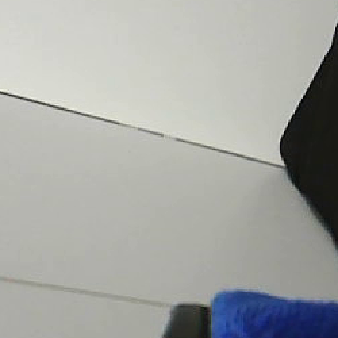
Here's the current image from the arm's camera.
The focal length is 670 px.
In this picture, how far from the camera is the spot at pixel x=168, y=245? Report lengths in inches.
Looks like 29.9 in.
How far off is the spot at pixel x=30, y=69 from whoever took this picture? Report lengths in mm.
Around 941 mm.
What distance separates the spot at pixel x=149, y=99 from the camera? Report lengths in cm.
Approximately 100.0 cm.
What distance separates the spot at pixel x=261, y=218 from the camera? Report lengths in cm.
90.8 cm.
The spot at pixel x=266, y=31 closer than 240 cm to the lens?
yes
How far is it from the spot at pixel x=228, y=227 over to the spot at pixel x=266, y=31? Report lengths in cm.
My estimate is 33.1 cm.
